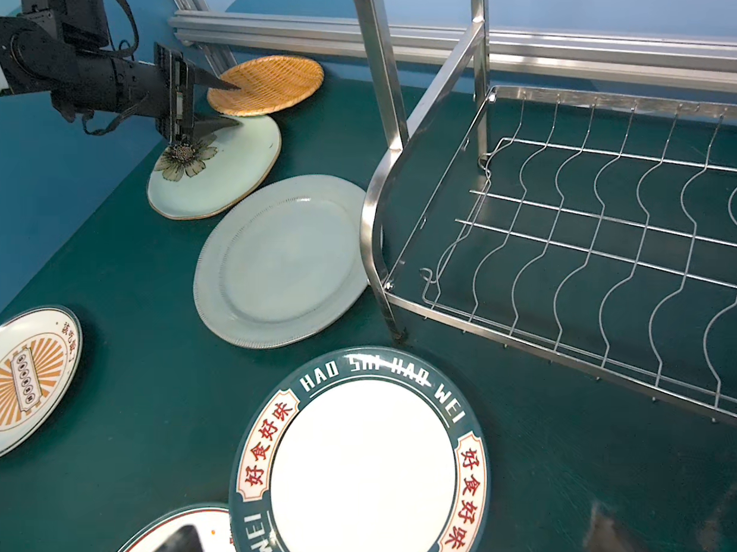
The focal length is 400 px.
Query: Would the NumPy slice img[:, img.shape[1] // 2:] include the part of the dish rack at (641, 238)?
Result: Yes
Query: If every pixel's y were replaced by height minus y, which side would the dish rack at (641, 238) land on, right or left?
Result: Right
